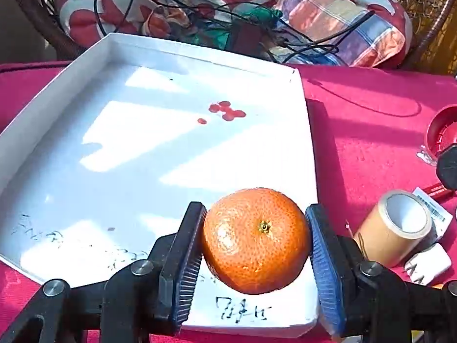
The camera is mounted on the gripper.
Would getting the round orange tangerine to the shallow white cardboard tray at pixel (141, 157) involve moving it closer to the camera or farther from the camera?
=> farther
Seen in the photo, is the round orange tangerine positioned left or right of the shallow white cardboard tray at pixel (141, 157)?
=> right
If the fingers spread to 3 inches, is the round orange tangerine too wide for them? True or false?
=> false
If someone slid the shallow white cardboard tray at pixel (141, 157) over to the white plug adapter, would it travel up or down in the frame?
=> down
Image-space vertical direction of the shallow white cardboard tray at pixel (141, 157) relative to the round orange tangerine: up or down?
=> up
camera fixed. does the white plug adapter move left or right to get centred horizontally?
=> left
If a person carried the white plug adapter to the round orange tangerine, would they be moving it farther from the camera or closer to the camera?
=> closer
